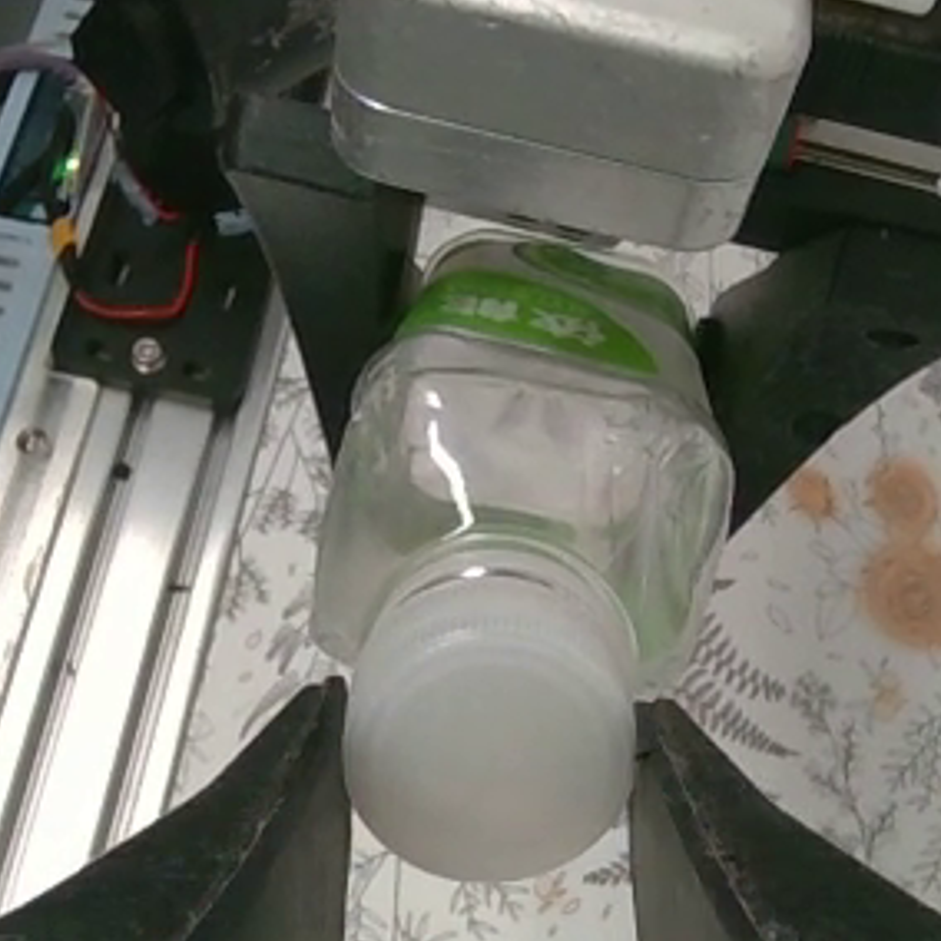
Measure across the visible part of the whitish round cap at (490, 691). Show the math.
Physical size: about 3.3 cm
Opposite edges: (490, 574), (490, 879)
Apparent size = 879 - 574 = 305 px
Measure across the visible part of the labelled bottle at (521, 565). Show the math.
Physical size: about 5.4 cm
Opposite edges: (330, 510), (699, 616)
Apparent size = sqrt((699 - 330)^2 + (616 - 510)^2) = 384 px
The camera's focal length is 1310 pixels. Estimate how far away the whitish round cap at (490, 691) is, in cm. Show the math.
Depth = focal length * physical size / apparent size = 1310 * 3.3 / 305 = 14.2 cm
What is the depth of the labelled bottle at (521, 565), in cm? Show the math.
Depth = focal length * physical size / apparent size = 1310 * 5.4 / 384 = 18.4 cm
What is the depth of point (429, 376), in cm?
17.5
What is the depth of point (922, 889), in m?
0.46
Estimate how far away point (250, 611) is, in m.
0.45
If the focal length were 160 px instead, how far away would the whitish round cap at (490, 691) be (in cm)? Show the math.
Depth = focal length * physical size / apparent size = 160 * 3.3 / 305 = 1.7 cm
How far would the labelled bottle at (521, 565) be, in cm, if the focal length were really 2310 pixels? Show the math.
Depth = focal length * physical size / apparent size = 2310 * 5.4 / 384 = 32.5 cm
